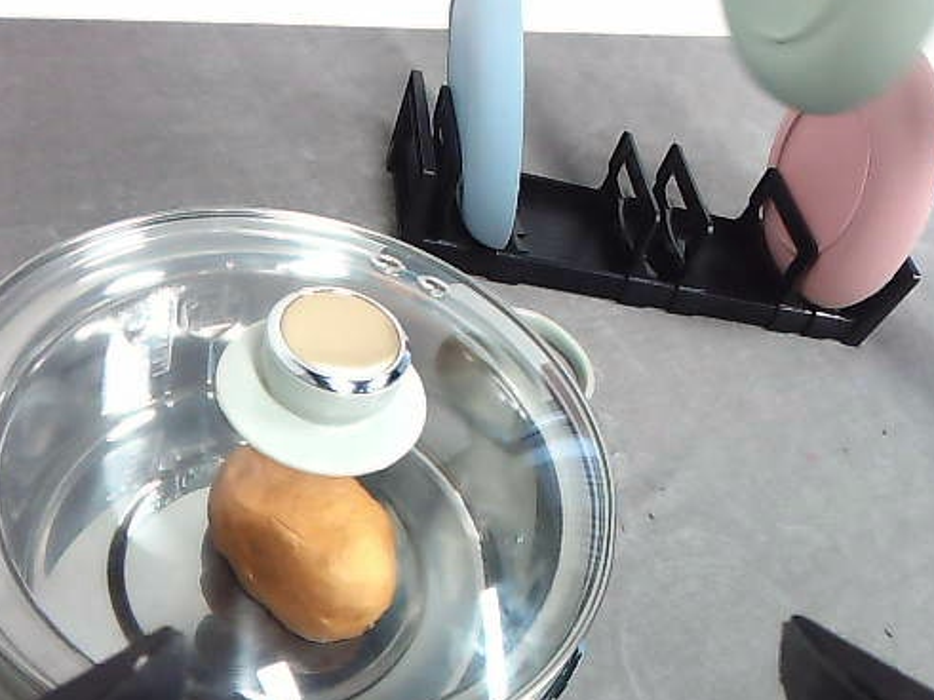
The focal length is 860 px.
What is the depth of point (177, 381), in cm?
38.5
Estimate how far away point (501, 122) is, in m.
0.503
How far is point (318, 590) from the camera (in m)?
0.337
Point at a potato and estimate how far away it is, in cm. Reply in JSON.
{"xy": [305, 541], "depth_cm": 33.4}
